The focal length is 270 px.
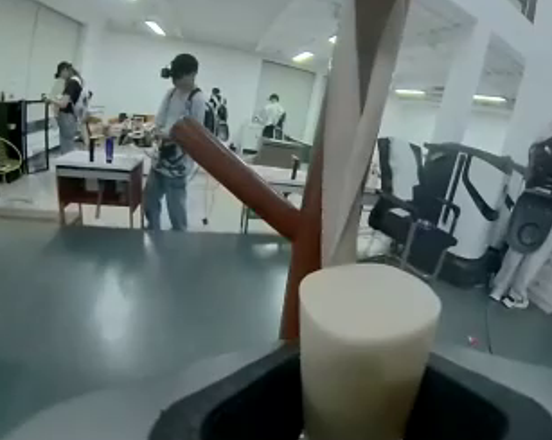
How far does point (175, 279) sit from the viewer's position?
165.8 centimetres

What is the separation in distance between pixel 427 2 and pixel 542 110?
5.160 ft

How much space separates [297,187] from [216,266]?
864 mm

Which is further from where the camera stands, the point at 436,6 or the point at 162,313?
the point at 436,6

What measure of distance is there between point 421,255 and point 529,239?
2.578 feet

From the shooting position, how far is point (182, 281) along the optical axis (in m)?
1.655

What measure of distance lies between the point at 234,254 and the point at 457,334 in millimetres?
1573

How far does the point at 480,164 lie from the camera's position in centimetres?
149.0

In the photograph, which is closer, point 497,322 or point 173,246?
point 497,322

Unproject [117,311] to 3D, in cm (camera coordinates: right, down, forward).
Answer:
(-82.6, 46.3, 134.3)

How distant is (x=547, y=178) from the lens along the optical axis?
1.149 m

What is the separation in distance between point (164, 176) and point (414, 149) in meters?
1.881

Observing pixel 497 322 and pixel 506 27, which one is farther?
pixel 506 27

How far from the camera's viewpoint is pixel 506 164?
144.2cm

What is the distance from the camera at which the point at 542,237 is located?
3.981 ft

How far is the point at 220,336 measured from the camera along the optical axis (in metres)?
1.308

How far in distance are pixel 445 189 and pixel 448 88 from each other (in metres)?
1.223

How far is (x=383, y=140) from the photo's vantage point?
1598mm

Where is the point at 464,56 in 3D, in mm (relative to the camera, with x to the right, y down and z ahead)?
(1674, -1560, 1855)

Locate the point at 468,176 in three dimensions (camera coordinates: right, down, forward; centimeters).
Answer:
(131.6, -30.1, 154.5)

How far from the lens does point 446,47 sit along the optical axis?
2.526 metres
